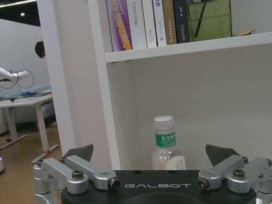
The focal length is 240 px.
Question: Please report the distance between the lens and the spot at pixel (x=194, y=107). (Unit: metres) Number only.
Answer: 0.682

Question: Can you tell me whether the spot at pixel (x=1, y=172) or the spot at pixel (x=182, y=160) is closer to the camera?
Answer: spot at pixel (x=182, y=160)

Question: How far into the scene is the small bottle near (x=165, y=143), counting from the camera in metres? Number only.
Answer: 0.485

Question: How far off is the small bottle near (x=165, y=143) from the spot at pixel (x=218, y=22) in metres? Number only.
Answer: 0.282

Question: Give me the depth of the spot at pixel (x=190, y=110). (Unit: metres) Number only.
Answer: 0.685

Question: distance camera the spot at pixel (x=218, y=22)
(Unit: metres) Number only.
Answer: 0.511

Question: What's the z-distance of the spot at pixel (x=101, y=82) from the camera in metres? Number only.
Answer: 0.464

